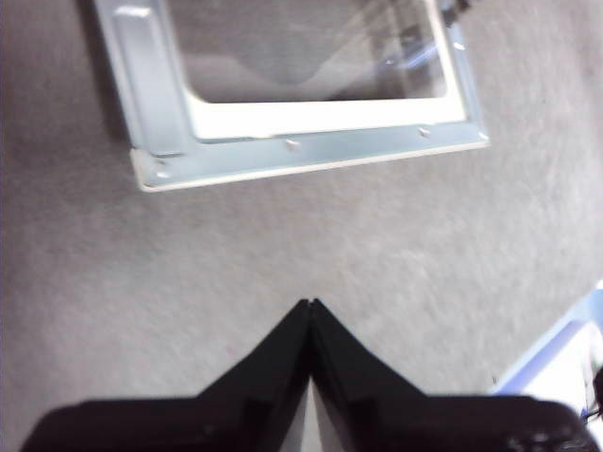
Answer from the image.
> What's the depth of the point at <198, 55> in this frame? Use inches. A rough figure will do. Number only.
11
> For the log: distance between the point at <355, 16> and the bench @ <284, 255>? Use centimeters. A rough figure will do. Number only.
21
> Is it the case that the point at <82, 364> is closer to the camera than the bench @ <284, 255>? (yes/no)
yes
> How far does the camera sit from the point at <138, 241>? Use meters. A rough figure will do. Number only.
0.24
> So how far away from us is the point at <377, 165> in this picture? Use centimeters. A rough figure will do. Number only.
35
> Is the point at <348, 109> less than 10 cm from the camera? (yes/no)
no
